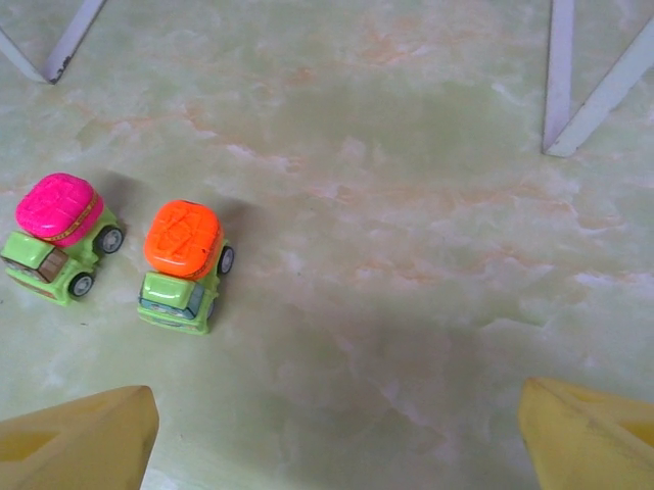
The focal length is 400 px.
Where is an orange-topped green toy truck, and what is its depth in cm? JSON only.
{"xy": [189, 252], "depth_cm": 15.0}
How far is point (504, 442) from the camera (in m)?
0.153
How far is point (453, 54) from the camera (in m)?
0.223
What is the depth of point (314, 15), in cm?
23.8
